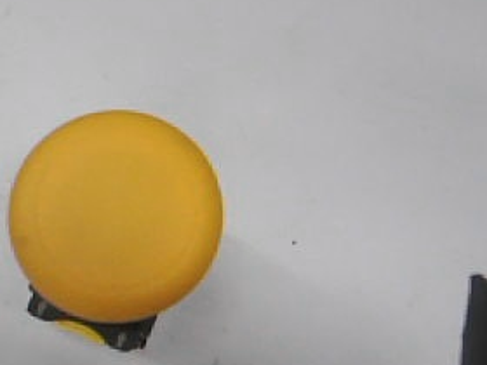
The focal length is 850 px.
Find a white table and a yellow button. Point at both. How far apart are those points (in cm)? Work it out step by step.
White table: at (395, 26), depth ~ 25.5 cm
Yellow button: at (115, 216), depth ~ 15.2 cm
Difference in the image plane ~ 8.5 cm
Depth difference = 25.5 - 15.2 = 10.3 cm
Total distance = sqrt(difference in the image plane**2 + depth difference**2) = sqrt(8.5**2 + 10.3**2) = 13.4 cm
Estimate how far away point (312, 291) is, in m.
0.229
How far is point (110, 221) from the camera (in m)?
0.152
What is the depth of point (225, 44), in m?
0.247
